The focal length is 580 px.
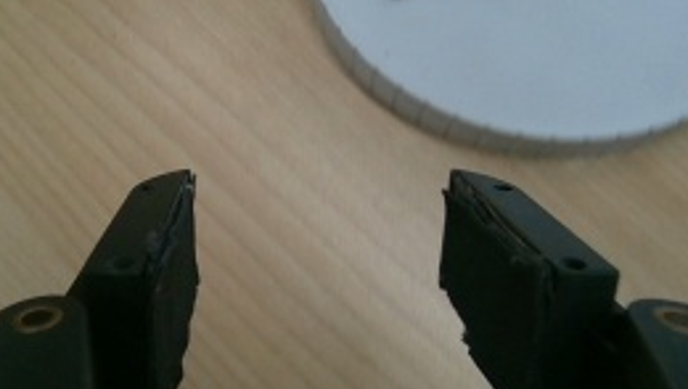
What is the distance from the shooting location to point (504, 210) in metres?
0.09

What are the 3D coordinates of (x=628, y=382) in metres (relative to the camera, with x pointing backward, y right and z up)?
(-0.070, 0.032, -0.021)

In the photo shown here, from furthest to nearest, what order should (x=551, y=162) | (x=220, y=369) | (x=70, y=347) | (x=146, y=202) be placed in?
(x=551, y=162), (x=220, y=369), (x=146, y=202), (x=70, y=347)

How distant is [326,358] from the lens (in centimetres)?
17.9

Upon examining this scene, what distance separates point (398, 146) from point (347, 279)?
48mm

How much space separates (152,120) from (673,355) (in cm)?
17.5

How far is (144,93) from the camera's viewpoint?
202mm

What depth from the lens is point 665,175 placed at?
200mm

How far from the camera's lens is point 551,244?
0.08 m

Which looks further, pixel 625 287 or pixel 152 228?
pixel 625 287

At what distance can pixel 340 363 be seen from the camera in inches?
7.04

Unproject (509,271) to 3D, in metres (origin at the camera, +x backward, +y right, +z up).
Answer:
(-0.082, 0.022, -0.010)

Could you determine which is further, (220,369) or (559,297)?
(220,369)

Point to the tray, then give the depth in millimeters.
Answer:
(636,35), 201 millimeters

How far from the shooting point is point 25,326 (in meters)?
0.06

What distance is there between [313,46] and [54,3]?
10.4 cm

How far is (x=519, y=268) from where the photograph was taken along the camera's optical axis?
0.261 ft

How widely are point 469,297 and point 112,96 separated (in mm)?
159
